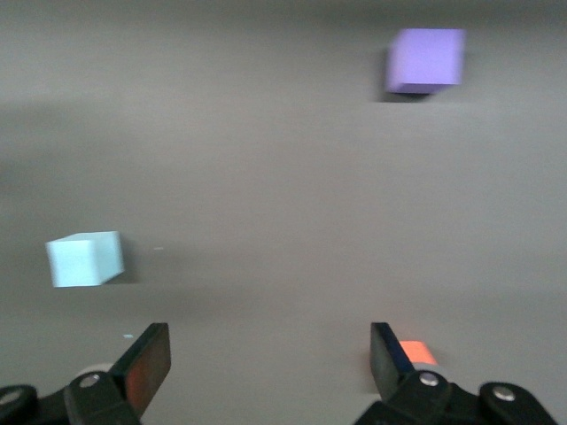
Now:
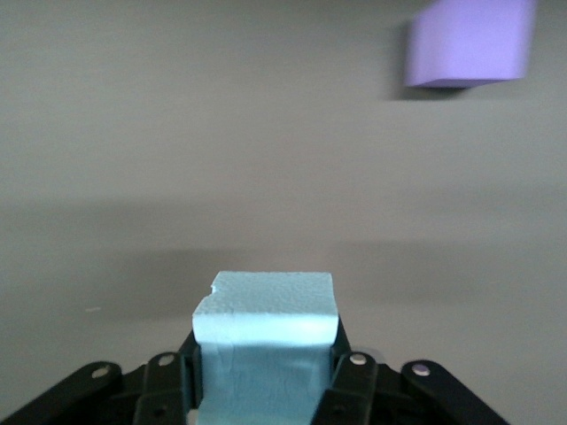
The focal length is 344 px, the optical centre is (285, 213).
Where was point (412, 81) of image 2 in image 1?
[388, 87]
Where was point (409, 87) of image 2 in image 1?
[389, 92]
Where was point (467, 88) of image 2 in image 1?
[431, 94]
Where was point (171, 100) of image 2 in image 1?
[224, 100]
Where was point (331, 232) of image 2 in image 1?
[332, 196]
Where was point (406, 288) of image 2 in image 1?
[389, 243]
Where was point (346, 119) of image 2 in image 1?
[343, 115]
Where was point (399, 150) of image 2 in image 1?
[381, 137]
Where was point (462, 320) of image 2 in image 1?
[436, 273]
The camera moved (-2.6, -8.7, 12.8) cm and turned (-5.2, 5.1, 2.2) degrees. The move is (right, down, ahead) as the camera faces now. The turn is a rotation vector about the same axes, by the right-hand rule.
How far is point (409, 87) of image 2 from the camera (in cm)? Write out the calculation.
Same point in image 1: (389, 92)
Lens distortion: small
With the camera's turn undone = (389, 92) rotated by (5.2, -5.1, -2.2) degrees = (354, 55)
Disparity in x = 354 - 409 = -55 px
Pixels from centre = 354 - 285 = 69 px
Depth = (focal length * move right - pixels from centre * move ahead) / disparity = (344 * (-2.6) - 69 * 12.8) / (-55) = (-894.4 - 883.2) / (-55) = -1777.6 / (-55) = 32.3 cm
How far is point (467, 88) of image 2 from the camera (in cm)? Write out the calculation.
Same point in image 1: (431, 94)
Lens distortion: small
With the camera's turn undone = (431, 94) rotated by (5.2, -5.1, -2.2) degrees = (395, 57)
Disparity in x = 395 - 467 = -72 px
Pixels from centre = 395 - 285 = 110 px
Depth = (focal length * move right - pixels from centre * move ahead) / disparity = (344 * (-2.6) - 110 * 12.8) / (-72) = (-894.4 - 1408) / (-72) = -2302.4 / (-72) = 32.0 cm
